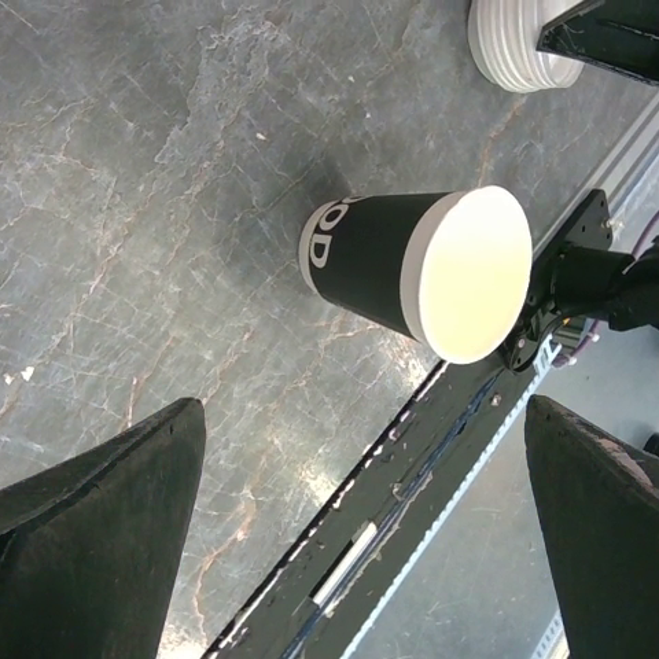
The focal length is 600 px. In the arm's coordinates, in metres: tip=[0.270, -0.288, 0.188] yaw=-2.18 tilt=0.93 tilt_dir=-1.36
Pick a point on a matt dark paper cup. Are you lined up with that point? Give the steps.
Matt dark paper cup: at (413, 260)
Spot straight below the gripper: (103, 301)
Offset right in the picture ≈ 0.103 m
Offset up in the picture ≈ 0.019 m
Picture right, in the arm's axes = (cos(yaw), sin(yaw)) = (cos(-2.18), sin(-2.18)) = (-0.572, -0.820)
Picture up, in the arm's axes = (-sin(yaw), cos(yaw)) = (0.820, -0.572)
Move = offset right · picture right + offset up · picture up = 0.103 · (-0.572, -0.820) + 0.019 · (0.820, -0.572) = (-0.043, -0.095) m
Target = tip + move = (0.270, -0.288) + (-0.043, -0.095) = (0.227, -0.383) m
Length of the move = √((-0.043)² + (-0.095)²) = 0.104 m
Lined up (within 0.02 m)? 0.104 ≥ 0.02, so no
